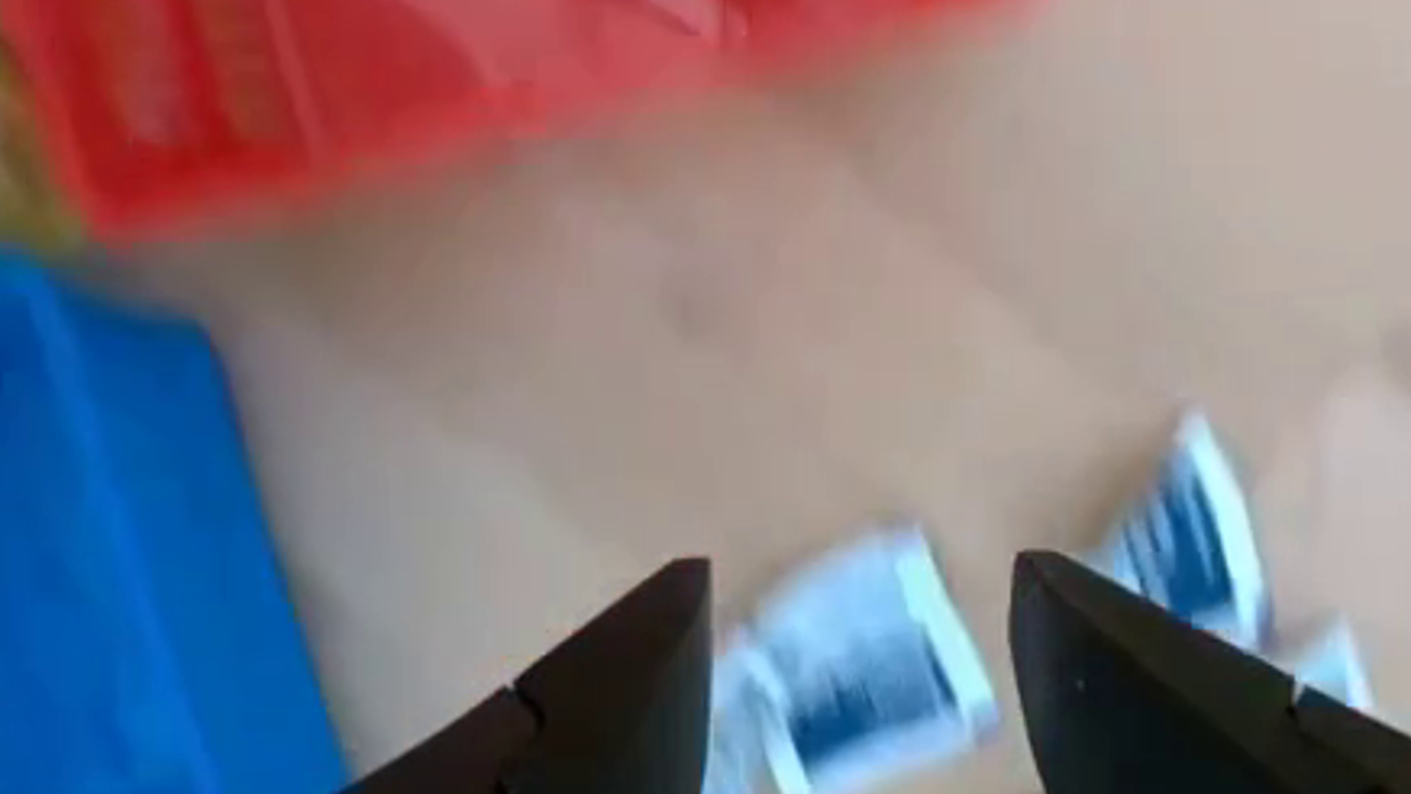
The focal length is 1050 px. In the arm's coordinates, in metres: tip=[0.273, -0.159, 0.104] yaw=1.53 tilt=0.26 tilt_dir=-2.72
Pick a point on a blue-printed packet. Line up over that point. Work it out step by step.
Blue-printed packet: at (847, 676)
Spot straight below the gripper: (868, 440)
Gap right in the image ≈ -0.003 m
Gap up in the image ≈ -0.050 m
Image right, in the arm's axes = (cos(yaw), sin(yaw)) = (cos(1.53), sin(1.53)) = (0.041, 0.999)
Image up, in the arm's axes = (-sin(yaw), cos(yaw)) = (-0.999, 0.041)
Move = gap right × image right + gap up × image up = -0.003 × (0.041, 0.999) + (-0.050) × (-0.999, 0.041) = (0.050, -0.005) m
Target = tip + move = (0.273, -0.159) + (0.050, -0.005) = (0.323, -0.164) m
Length of the move = √(0.050² + (-0.005)²) = 0.050 m
Lined up to begin with (within 0.02 m)? 0.050 ≥ 0.02, so no
